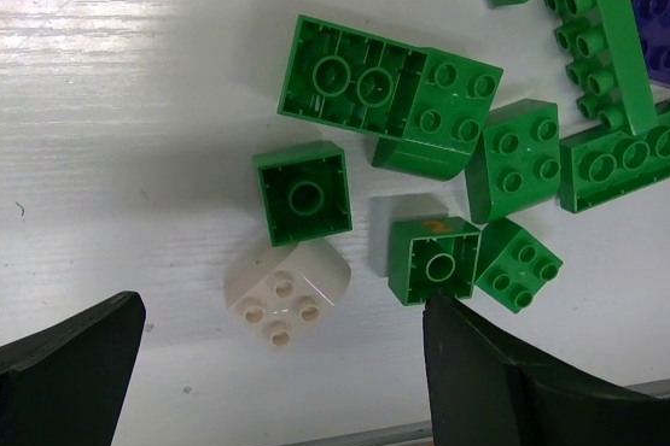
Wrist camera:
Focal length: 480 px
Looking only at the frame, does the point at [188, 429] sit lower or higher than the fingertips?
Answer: In the frame, the point at [188, 429] appears lower than the fingertips.
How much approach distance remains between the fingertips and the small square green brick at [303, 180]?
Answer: Close to 5 cm.
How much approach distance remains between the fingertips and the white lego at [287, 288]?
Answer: Close to 3 cm.
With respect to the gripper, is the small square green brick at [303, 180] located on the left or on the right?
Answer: Easy: right.
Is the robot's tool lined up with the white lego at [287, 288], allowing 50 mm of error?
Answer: Yes.
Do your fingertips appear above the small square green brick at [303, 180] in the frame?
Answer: No.
